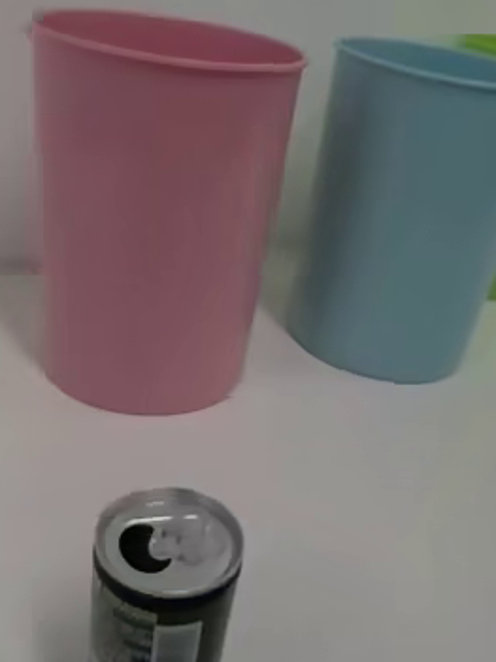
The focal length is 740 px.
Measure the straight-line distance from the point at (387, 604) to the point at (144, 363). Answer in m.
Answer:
0.212
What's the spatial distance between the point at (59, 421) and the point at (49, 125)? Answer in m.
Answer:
0.182
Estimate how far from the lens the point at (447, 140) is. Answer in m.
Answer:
0.489
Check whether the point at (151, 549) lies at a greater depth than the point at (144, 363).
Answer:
no
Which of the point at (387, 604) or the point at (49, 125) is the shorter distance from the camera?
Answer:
point at (387, 604)
